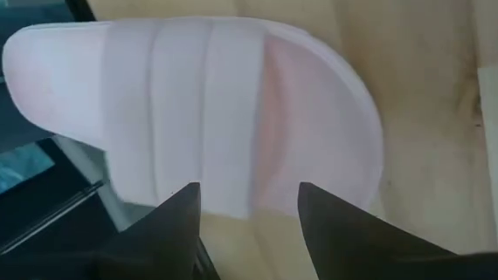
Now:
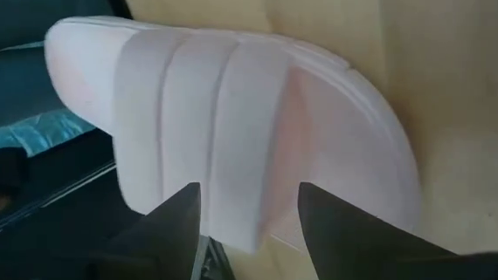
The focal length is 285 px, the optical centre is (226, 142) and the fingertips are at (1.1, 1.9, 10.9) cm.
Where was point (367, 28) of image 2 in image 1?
[320, 0]
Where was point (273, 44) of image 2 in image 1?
[245, 19]
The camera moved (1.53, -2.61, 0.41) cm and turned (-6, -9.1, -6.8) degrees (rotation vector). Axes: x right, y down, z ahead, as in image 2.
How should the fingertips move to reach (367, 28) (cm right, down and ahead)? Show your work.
Match in image 1: (320, 0)
Lens distortion: small
Corrected for the turn = (320, 0) rotated by (6, 9.1, 6.8) degrees = (402, -35)
Shift in y = -35 − 28 = -63 px
Pixels from centre = -35 − 142 = -177 px
Depth = (focal length × move down − pixels from centre × move ahead) / shift = (285 × (-2.61) − (-177) × 0.41) / (-63) = (-743.85 − (-72.57)) / (-63) = -671.28 / (-63) = 10.7 cm
Right of the camera = (x − centre x) × depth / focal length = (367 − 226) × 10.7 / 285 = 5.3 cm
Down from the camera = (y − centre y) × depth / focal length = (28 − 142) × 10.7 / 285 = -4.3 cm
Offset = (right, down, depth) − fingertips = (5.3, -4.3, 10.7) − (1.1, 1.9, 10.9) = (4.2, -6.2, -0.2) cm
Between the fingers? no
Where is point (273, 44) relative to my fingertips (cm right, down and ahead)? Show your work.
Match in image 1: (245, 19)
Lens distortion: small
Corrected for the turn = (245, 19) rotated by (6, 9.1, 6.8) degrees = (311, -16)
Shift in y = -16 − 44 = -60 px
Pixels from centre = -16 − 142 = -158 px
Depth = (focal length × move down − pixels from centre × move ahead) / shift = (285 × (-2.61) − (-158) × 0.41) / (-60) = (-743.85 − (-64.78)) / (-60) = -679.07 / (-60) = 11.3 cm
Right of the camera = (x − centre x) × depth / focal length = (273 − 226) × 11.3 / 285 = 1.9 cm
Down from the camera = (y − centre y) × depth / focal length = (44 − 142) × 11.3 / 285 = -3.9 cm
Offset = (right, down, depth) − fingertips = (1.9, -3.9, 11.3) − (1.1, 1.9, 10.9) = (0.8, -5.8, 0.4) cm
Between the fingers? no
